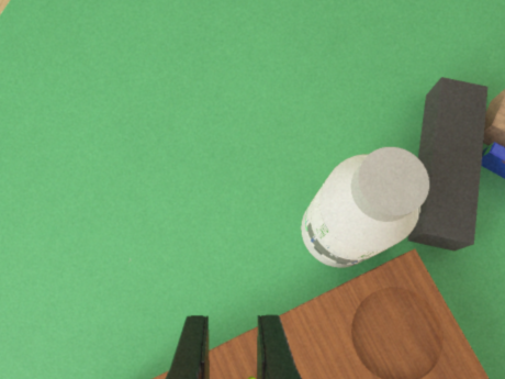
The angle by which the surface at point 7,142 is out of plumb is 90°.
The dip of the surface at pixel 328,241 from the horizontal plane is 90°.
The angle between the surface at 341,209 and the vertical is 26°.
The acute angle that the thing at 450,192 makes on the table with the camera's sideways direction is 78°.
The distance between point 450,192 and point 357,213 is 3.9 in.
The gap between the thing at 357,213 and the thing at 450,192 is 0.8 in.
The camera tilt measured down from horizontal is 74°.
